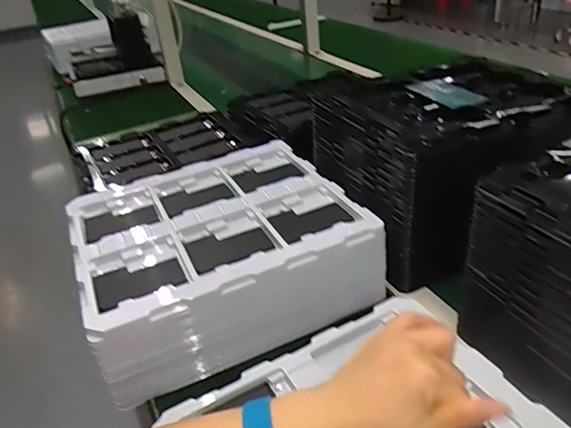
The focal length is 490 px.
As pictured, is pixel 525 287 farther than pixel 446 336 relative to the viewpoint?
Yes

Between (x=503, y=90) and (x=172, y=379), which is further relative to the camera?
(x=503, y=90)

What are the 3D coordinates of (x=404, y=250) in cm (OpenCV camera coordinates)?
(13.5, 4.1, 55.6)

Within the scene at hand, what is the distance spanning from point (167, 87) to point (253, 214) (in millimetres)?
970

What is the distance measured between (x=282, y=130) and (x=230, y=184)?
0.174m

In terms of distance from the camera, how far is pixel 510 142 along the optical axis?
1.790 ft

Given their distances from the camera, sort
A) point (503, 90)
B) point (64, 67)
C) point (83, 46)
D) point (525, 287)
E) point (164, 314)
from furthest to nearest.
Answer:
point (64, 67)
point (83, 46)
point (503, 90)
point (164, 314)
point (525, 287)

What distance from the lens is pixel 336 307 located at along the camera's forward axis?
1.819ft

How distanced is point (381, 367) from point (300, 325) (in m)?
0.221

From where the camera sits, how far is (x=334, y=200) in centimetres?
60.9

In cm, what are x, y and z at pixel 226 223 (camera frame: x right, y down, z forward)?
(-7.0, 1.1, 58.2)

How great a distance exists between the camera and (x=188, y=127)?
897 millimetres

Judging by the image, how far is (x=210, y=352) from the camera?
50.3cm

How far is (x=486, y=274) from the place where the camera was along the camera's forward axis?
0.452 metres

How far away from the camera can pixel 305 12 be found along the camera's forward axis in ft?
4.814

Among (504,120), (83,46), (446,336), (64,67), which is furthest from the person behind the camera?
(64,67)

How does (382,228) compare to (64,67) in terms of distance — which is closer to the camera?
(382,228)

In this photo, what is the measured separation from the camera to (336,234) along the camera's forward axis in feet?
1.738

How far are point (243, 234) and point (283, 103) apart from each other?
374 millimetres

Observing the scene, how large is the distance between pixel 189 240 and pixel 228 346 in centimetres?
13.2

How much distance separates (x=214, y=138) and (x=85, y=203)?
0.901 ft

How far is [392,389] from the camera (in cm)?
31.4

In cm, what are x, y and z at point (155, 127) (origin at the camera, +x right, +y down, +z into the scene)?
(-24.4, -16.2, 91.9)
